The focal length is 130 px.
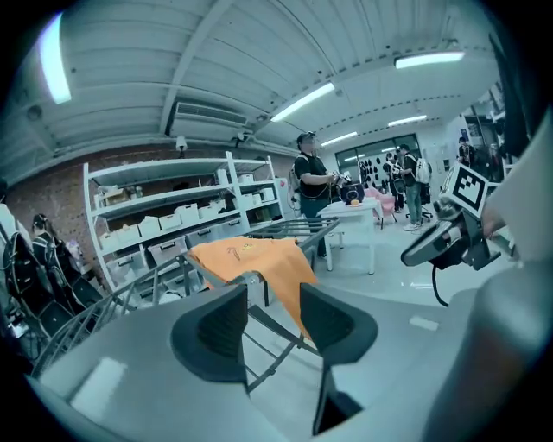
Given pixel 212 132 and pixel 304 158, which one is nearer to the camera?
pixel 304 158

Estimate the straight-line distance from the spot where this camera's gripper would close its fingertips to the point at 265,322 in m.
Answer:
0.187

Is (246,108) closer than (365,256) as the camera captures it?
No

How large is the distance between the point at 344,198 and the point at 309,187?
0.498 meters

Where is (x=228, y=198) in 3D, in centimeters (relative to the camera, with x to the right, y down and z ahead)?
(-95.9, -43.3, 253.5)

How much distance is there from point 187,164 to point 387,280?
280.5 centimetres

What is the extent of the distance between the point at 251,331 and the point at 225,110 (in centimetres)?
313.1

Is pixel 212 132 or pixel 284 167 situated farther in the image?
pixel 284 167

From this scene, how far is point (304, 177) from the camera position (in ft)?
5.295

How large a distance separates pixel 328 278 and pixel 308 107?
328.6 cm

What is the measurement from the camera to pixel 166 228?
4.069 feet

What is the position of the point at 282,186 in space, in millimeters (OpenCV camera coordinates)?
(162, -777, 2964)

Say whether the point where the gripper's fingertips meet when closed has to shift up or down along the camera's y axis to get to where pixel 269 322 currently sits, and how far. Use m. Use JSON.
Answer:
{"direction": "down", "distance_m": 0.154}

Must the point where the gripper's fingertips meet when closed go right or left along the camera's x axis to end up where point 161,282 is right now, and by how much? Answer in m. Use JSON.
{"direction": "left", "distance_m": 1.304}

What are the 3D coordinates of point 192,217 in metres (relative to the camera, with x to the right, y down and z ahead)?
(-1.055, -0.030, 1.482)

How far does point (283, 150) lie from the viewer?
3730 mm

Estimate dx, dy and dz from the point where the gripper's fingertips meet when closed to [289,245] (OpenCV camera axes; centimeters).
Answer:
(2.4, 0.8, 20.2)

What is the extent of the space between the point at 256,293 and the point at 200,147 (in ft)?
8.935

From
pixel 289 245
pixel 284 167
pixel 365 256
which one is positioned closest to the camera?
pixel 289 245

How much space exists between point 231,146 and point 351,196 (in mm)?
2694

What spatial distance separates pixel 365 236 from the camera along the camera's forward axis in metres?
2.108

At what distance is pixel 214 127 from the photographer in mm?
1886

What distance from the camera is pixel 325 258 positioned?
6.170 feet

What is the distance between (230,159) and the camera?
6.378 feet

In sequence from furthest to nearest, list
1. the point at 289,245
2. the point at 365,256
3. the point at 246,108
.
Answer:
the point at 246,108, the point at 365,256, the point at 289,245

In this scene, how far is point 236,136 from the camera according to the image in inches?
96.50

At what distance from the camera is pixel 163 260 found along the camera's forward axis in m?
1.120
